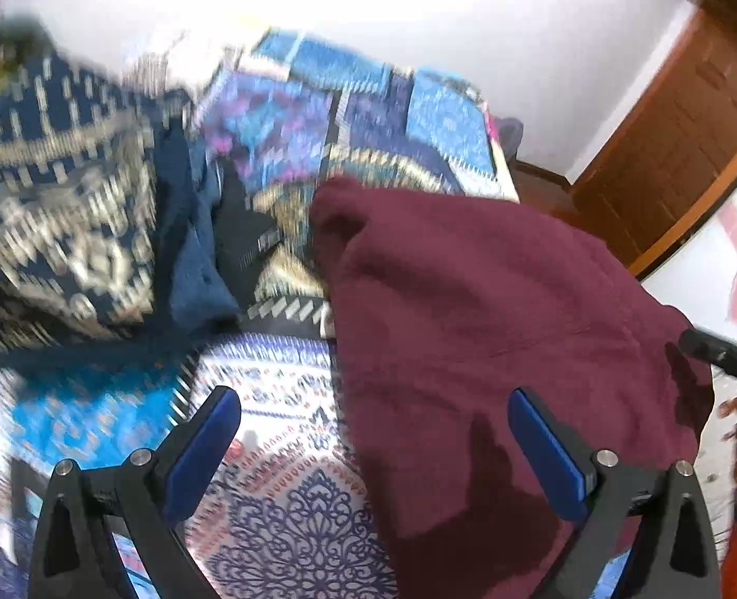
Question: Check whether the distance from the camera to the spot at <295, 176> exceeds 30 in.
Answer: no

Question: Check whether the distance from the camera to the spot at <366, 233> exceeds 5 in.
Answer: yes

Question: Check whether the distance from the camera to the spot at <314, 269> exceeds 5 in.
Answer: yes

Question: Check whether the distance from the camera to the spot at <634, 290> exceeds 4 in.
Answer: yes

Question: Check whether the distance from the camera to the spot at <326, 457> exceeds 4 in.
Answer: yes

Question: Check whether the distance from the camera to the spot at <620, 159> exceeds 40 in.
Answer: yes

